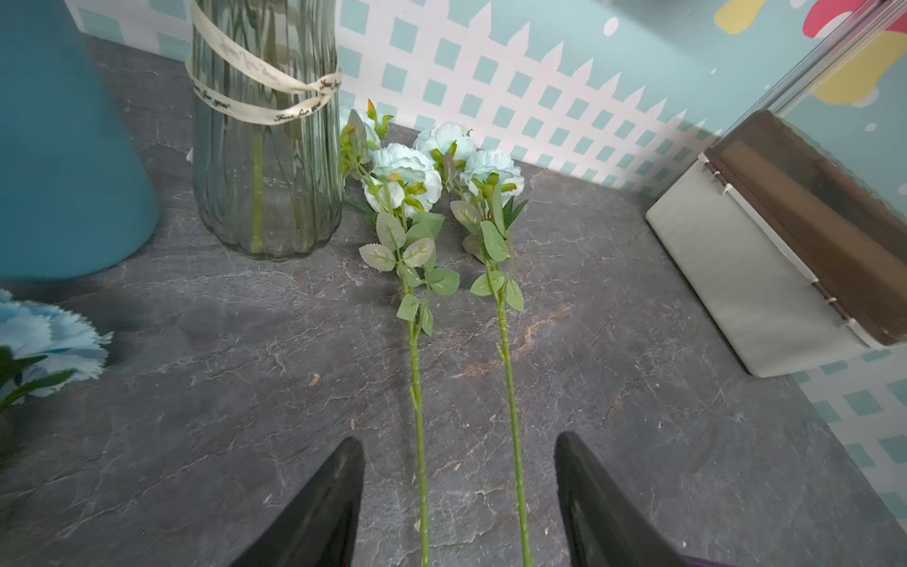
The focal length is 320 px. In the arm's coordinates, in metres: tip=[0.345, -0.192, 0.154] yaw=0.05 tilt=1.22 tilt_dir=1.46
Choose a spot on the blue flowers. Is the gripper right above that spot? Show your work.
Blue flowers: pixel (412, 173)
Where the gripper would land: (366, 512)
Offset right in the image ≈ -0.013 m (measured in the arm's xy plane; from this camera angle, the point appears right of the landing spot)
Offset up in the image ≈ 0.243 m
Image right, in the arm's axes = (cos(yaw), sin(yaw)) = (cos(0.05), sin(0.05)) = (0.999, 0.050)
Image up, in the arm's axes = (-sin(yaw), cos(yaw)) = (-0.050, 0.999)
Move = offset right × image right + offset up × image up = -0.013 × (0.999, 0.050) + 0.243 × (-0.050, 0.999) = (-0.025, 0.242) m
Target = tip + move = (0.345, -0.192) + (-0.025, 0.242) = (0.320, 0.050) m
Distance to move = √((-0.025)² + 0.242²) = 0.243 m
Lined up (within 0.02 m)? 0.243 ≥ 0.02, so no
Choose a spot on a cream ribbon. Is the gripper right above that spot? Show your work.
Cream ribbon: pixel (266, 117)
Where the gripper would land: (366, 512)
Offset right in the image ≈ -0.105 m
Offset up in the image ≈ 0.146 m
Image right, in the arm's axes = (cos(yaw), sin(yaw)) = (cos(0.05), sin(0.05)) = (0.999, 0.050)
Image up, in the arm's axes = (-sin(yaw), cos(yaw)) = (-0.050, 0.999)
Move = offset right × image right + offset up × image up = -0.105 × (0.999, 0.050) + 0.146 × (-0.050, 0.999) = (-0.112, 0.141) m
Target = tip + move = (0.345, -0.192) + (-0.112, 0.141) = (0.233, -0.051) m
Distance to move = √((-0.112)² + 0.141²) = 0.180 m
Lined up (within 0.02 m)? 0.180 ≥ 0.02, so no
